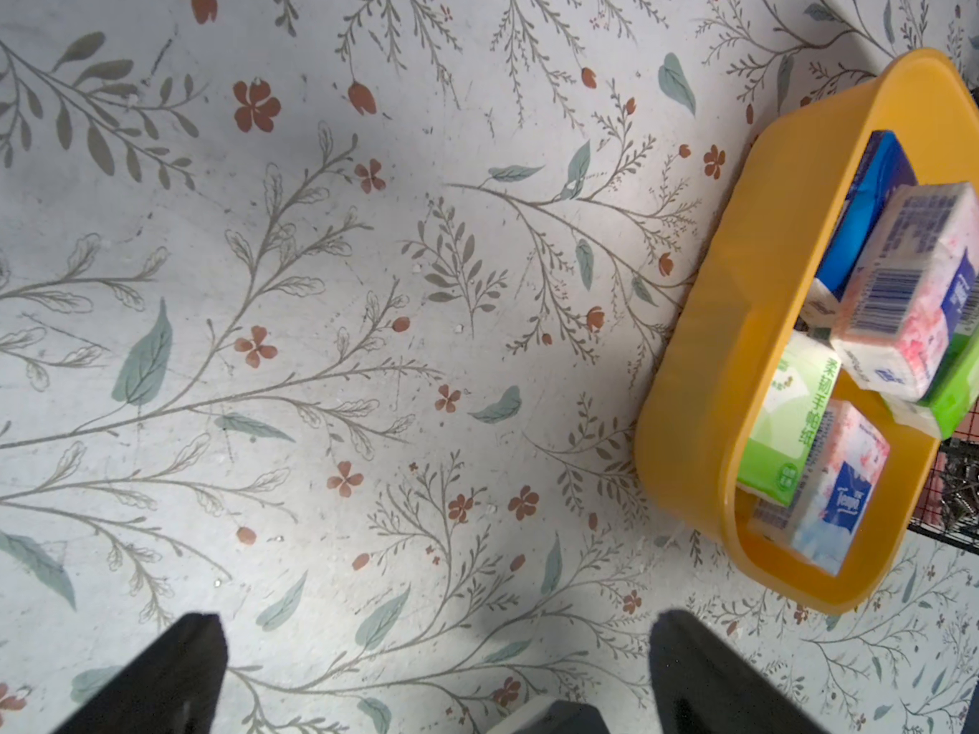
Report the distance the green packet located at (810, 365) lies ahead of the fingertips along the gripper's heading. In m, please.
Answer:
0.130 m
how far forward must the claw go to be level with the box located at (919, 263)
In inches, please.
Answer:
5.2 in
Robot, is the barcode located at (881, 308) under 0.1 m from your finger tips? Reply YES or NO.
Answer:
NO
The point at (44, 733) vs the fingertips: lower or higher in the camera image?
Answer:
lower
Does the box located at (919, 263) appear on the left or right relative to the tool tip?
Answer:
right
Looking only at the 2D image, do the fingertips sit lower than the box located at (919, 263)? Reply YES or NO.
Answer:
YES
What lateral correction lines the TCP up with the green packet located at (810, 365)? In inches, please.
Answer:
right by 6.7 in
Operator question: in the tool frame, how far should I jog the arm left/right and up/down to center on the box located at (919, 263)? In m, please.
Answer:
right by 0.204 m; up by 0.033 m
